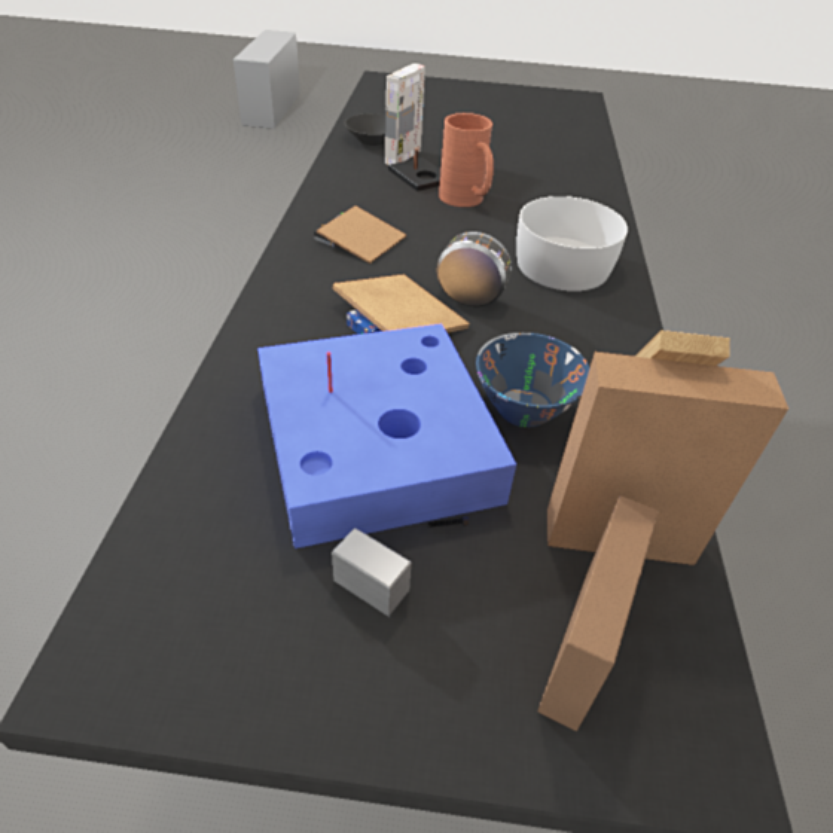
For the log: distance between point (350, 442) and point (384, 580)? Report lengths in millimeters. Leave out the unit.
131
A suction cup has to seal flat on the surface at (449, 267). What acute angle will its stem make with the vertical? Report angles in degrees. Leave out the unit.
90
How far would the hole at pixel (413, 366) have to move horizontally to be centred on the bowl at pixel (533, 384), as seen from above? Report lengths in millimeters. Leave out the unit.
116
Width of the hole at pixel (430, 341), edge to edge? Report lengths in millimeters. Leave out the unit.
19
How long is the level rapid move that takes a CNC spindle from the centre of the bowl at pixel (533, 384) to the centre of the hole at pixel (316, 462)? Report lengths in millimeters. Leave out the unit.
236
